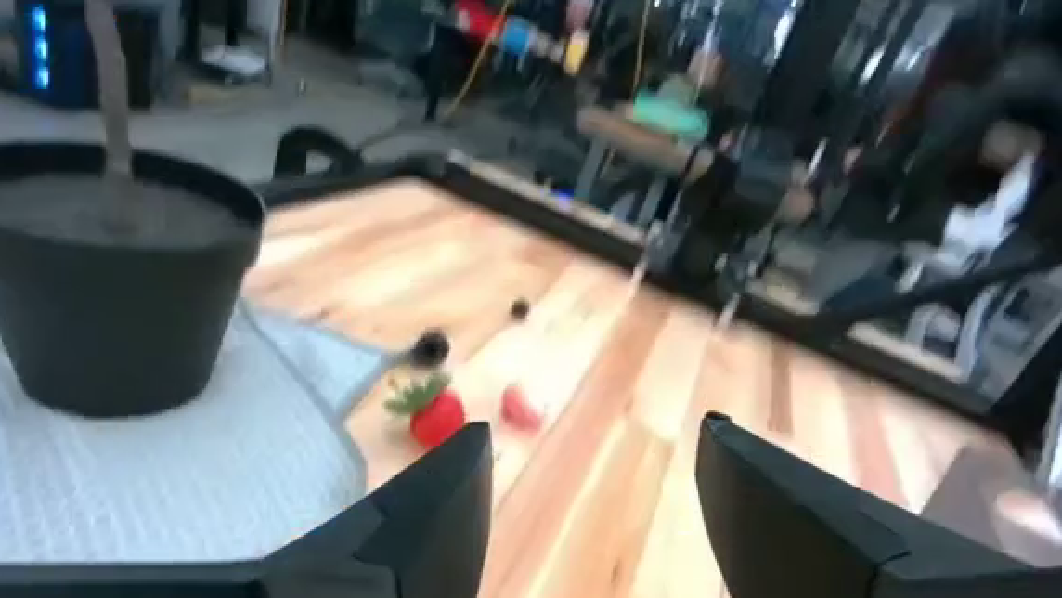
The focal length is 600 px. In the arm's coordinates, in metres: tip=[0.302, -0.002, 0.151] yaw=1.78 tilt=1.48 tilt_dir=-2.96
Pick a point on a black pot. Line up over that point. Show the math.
Black pot: at (110, 312)
Going straight down, the gripper lands: below the image
Gap right in the image ≈ -0.164 m
Gap up in the image ≈ 0.135 m
Image right, in the arm's axes = (cos(yaw), sin(yaw)) = (cos(1.78), sin(1.78)) = (-0.208, 0.978)
Image up, in the arm's axes = (-sin(yaw), cos(yaw)) = (-0.978, -0.208)
Move = gap right × image right + gap up × image up = -0.164 × (-0.208, 0.978) + 0.135 × (-0.978, -0.208) = (-0.098, -0.188) m
Goal = tip + move = (0.302, -0.002) + (-0.098, -0.188) = (0.204, -0.190) m
Distance to move = √((-0.098)² + (-0.188)²) = 0.212 m
Lined up to begin with (within 0.02 m)? 0.212 ≥ 0.02, so no
